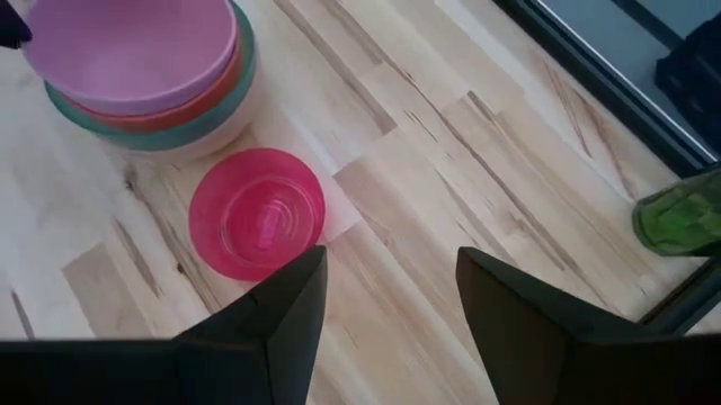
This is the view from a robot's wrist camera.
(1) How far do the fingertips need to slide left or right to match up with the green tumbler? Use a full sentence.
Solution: The side-to-side move that centers the gripper on the green tumbler is 25.0 centimeters to the right.
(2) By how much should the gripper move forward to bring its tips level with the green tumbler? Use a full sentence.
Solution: In the gripper's forward direction, the gap from the tips to the green tumbler measures 17.9 centimeters.
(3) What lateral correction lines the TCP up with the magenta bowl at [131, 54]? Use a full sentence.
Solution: The horizontal offset in the image from the tool tip to the magenta bowl at [131, 54] is 19.3 centimeters to the left.
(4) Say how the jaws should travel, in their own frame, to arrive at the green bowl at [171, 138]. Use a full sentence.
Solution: I can touch the green bowl at [171, 138] with my fingertips by moving 16.1 centimeters to the left, 0.2 centimeters up and 19.6 centimeters forward.
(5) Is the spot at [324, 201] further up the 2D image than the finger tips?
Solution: Yes.
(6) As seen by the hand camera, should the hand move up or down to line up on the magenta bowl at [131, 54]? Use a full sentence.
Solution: Judging by the wrist camera, the tool tip reaches alignment with the magenta bowl at [131, 54] by moving up.
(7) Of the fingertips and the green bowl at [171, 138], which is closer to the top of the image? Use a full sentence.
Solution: The green bowl at [171, 138] is closer to the top edge than the fingertips.
